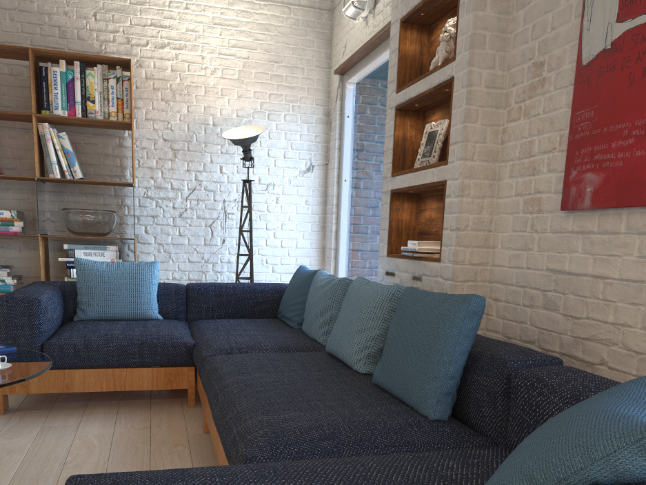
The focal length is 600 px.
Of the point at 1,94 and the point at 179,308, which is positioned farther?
the point at 1,94

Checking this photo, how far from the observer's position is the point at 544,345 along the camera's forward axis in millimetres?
2310

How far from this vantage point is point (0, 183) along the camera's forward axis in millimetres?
4726

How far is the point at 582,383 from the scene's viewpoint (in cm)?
153

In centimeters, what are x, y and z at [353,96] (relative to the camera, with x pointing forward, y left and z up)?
(510, -24, 114)

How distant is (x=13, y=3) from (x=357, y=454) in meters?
4.52

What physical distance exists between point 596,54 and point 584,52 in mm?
66

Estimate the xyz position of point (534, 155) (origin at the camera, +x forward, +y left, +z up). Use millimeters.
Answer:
(2488, -841, 336)

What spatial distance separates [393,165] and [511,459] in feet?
8.27

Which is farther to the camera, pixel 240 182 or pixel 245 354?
pixel 240 182

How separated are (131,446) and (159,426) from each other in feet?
1.06

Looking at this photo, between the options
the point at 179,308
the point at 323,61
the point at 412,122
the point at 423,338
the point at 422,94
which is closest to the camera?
the point at 423,338

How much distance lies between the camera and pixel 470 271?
2.72m

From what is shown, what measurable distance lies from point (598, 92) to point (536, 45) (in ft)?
1.68

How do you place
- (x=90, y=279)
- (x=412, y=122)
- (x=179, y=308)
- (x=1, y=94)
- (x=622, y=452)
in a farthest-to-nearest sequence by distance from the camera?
(x=1, y=94), (x=179, y=308), (x=90, y=279), (x=412, y=122), (x=622, y=452)

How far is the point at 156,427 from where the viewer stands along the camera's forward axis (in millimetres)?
2968

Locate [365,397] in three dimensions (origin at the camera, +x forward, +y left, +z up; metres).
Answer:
(2.09, -0.15, -0.55)

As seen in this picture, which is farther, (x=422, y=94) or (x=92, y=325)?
(x=92, y=325)

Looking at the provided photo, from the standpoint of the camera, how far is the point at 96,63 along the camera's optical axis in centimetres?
470

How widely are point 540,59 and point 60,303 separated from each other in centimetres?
291

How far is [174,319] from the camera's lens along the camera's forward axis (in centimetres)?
409

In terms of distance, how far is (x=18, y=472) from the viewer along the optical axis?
7.64 ft

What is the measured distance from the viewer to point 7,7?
15.6 ft
